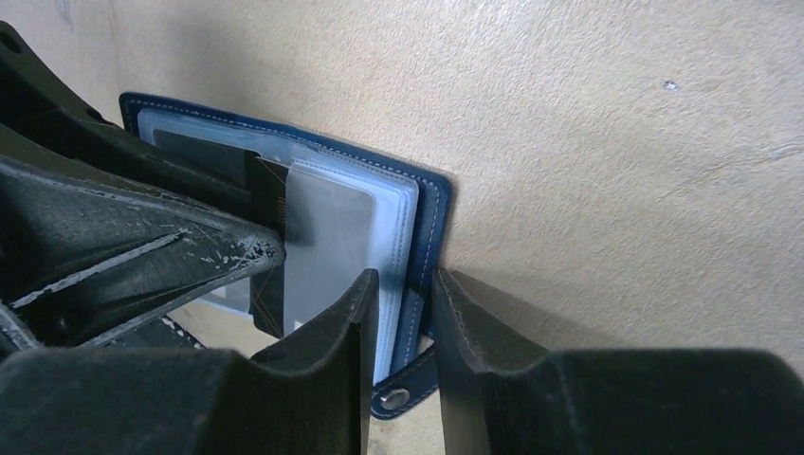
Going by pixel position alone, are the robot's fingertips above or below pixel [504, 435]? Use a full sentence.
In the picture, the robot's fingertips are above pixel [504, 435].
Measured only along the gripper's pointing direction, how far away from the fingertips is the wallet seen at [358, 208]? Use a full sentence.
Depth-wise, along the approach, the wallet seen at [358, 208] lies in front of the fingers by 0.020 metres.
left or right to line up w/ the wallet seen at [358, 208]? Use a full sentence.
The wallet seen at [358, 208] lies to the gripper's left.
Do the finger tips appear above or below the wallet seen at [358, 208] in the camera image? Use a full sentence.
The finger tips appear below the wallet seen at [358, 208] in the camera image.
